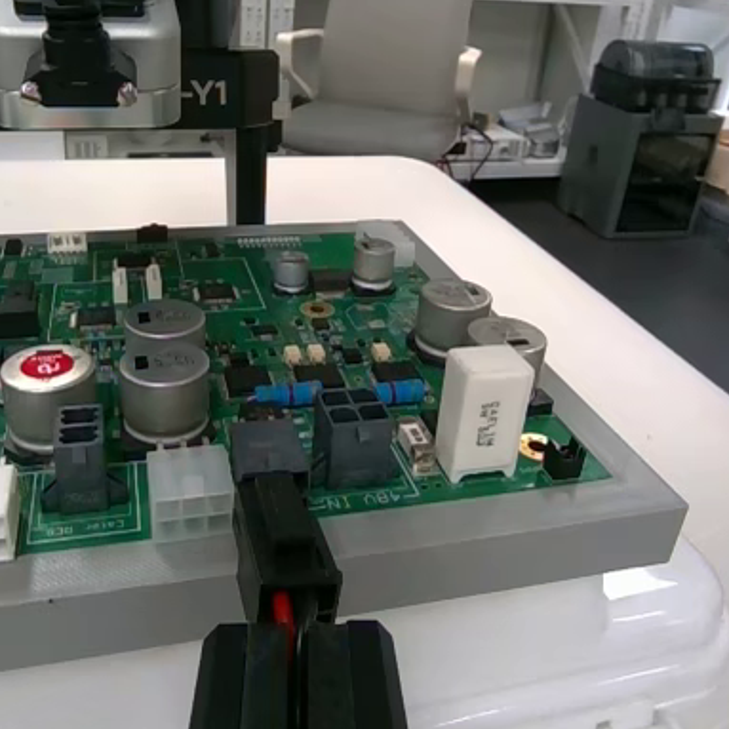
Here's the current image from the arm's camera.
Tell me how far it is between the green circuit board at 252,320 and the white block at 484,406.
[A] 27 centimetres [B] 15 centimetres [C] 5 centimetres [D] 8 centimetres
D
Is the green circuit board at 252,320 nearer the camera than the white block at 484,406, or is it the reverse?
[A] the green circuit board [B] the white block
B
